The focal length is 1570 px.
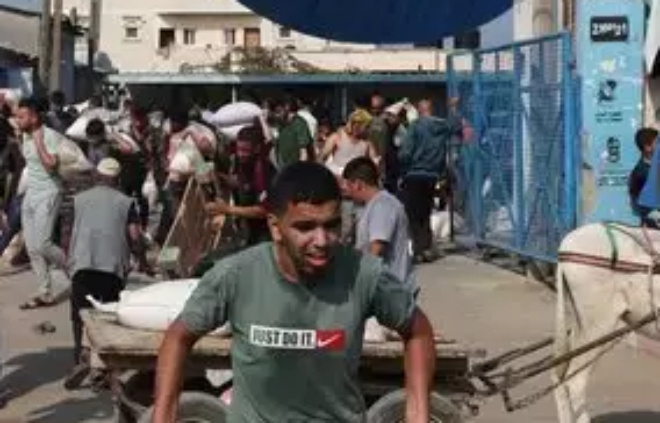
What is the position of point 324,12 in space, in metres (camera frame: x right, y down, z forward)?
(-0.09, -2.94, 23.36)

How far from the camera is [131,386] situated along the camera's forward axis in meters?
7.83

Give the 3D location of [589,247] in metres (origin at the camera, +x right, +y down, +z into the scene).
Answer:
(1.43, 0.20, 8.76)

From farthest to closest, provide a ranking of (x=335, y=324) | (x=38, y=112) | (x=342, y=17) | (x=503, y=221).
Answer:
(x=342, y=17) → (x=503, y=221) → (x=38, y=112) → (x=335, y=324)

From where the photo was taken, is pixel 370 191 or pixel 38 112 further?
pixel 38 112

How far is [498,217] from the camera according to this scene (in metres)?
17.4

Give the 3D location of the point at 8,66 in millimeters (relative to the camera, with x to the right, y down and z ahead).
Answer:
(-8316, -3754, 40424)

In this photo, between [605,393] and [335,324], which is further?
[605,393]

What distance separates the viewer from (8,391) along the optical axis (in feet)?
35.0

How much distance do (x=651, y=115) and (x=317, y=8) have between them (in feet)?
31.5

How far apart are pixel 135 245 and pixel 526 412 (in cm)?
424

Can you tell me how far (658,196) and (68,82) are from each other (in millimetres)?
33713

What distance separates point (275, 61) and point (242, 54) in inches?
118

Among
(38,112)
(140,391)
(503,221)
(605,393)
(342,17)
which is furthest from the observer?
(342,17)

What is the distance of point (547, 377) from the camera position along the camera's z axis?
1090 cm

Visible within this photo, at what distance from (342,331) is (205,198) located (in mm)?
11155

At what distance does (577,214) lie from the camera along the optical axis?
14559 mm

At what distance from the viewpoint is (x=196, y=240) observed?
14.8 m

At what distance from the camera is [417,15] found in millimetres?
23272

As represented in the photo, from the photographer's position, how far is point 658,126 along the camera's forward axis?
14.4 m

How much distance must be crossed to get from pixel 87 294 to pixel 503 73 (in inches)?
327

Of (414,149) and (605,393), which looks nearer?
(605,393)

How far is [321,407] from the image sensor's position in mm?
4244
